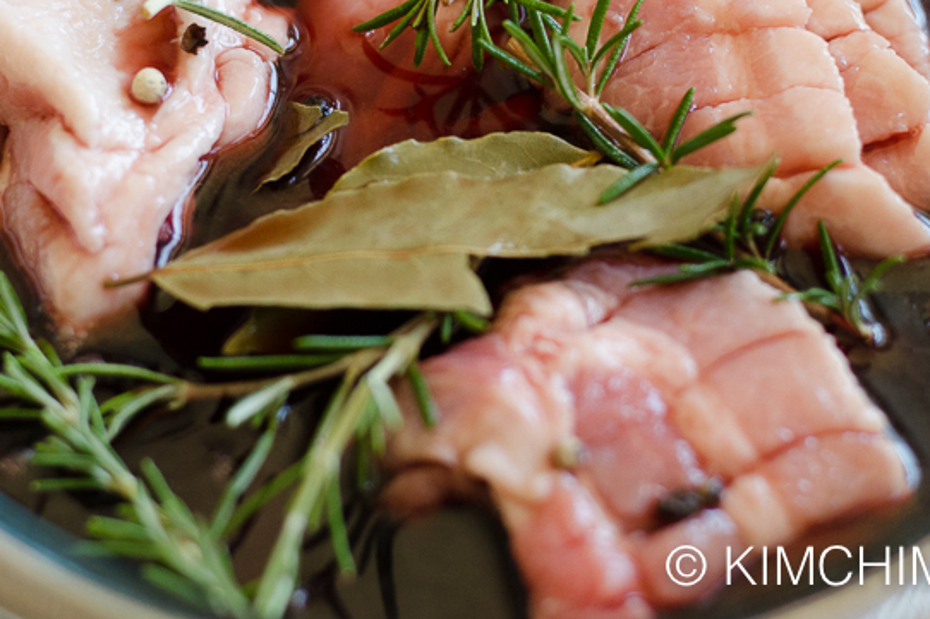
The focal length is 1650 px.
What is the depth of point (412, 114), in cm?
26.5
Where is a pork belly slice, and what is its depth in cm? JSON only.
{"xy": [642, 438], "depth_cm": 21.5}
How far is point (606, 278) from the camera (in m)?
0.234
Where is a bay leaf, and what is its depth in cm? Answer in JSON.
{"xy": [441, 237], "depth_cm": 22.1}
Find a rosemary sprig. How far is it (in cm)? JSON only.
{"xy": [151, 498], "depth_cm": 22.2}
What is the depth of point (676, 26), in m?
0.256
